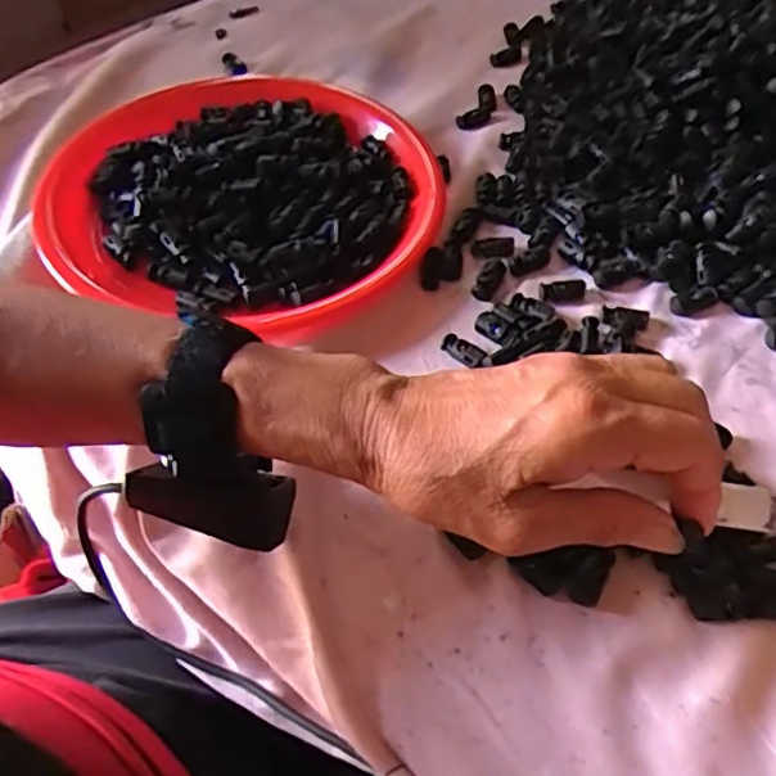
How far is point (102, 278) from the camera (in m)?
0.482
